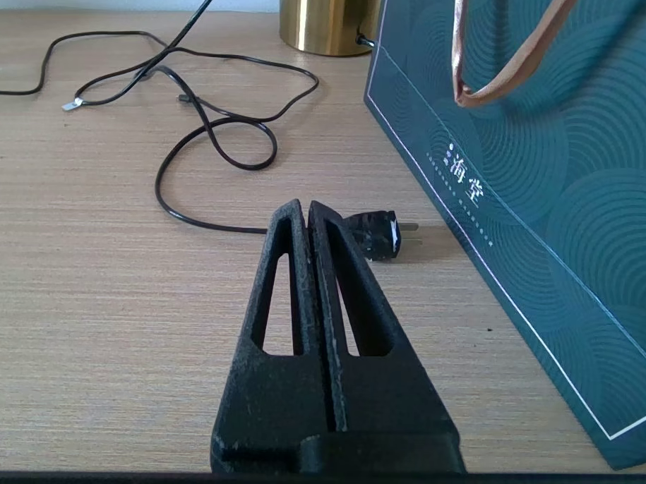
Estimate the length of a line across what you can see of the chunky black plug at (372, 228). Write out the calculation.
Actual span ~ 3.1 cm
Edge pixels: (369, 211), (379, 260)
Span in pixels = sqrt((379 - 369)**2 + (260 - 211)**2) = 50 px
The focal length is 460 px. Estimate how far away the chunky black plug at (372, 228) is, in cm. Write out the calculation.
Distance = focal length * actual span / span in pixels = 460 * 3.1 / 50 = 28.5 cm
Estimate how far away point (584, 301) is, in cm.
20.5
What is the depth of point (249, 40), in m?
0.497
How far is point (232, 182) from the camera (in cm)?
34.2
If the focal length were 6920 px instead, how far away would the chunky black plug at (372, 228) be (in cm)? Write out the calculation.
Distance = focal length * actual span / span in pixels = 6920 * 3.1 / 50 = 429.0 cm
